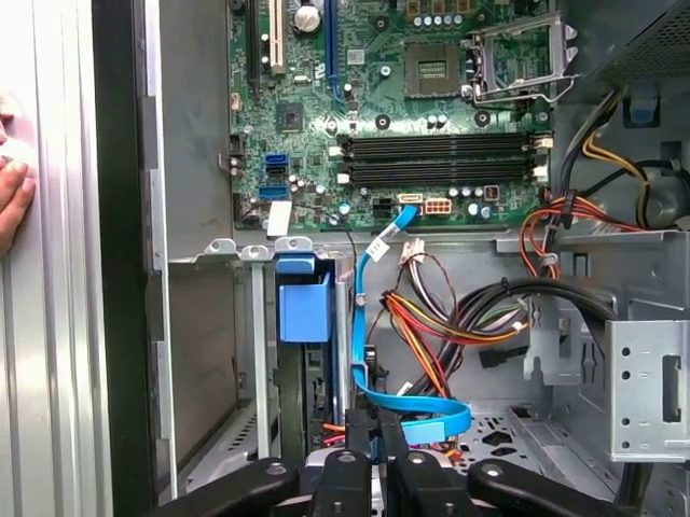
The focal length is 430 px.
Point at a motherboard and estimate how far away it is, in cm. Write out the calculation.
Position in the image: (360, 123)
Edges: (231, 115), (551, 115)
Span in the image = 551 − 231 = 320 px
Real span ≈ 24.4 cm
Depth = focal length × real span ÷ span in the image = 430 × 24.4 ÷ 320 = 32.8 cm
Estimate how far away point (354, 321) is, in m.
0.273
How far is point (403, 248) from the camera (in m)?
0.337
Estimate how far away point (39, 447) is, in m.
0.379
